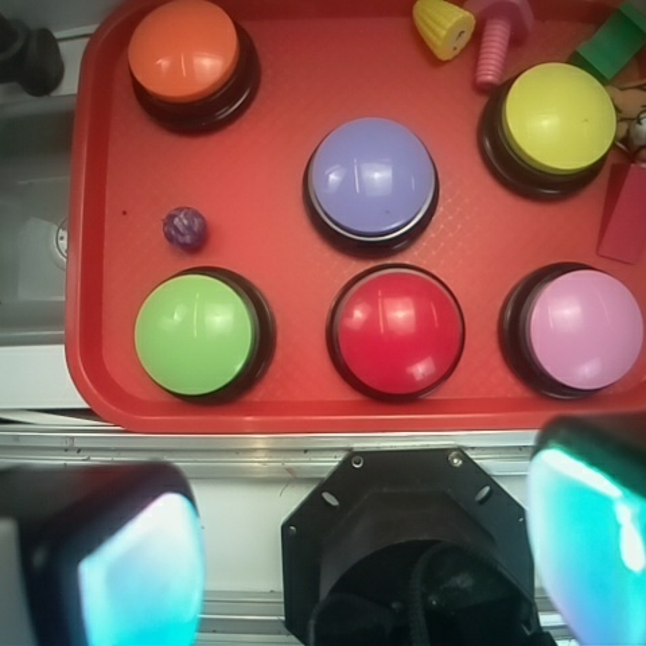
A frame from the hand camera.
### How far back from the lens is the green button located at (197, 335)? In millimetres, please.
251

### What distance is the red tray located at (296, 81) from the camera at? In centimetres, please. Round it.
30

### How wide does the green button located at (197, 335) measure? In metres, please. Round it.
0.07

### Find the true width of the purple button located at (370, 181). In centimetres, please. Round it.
7

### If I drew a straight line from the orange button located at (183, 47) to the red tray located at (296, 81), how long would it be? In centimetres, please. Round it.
7

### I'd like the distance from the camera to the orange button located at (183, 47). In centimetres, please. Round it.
26

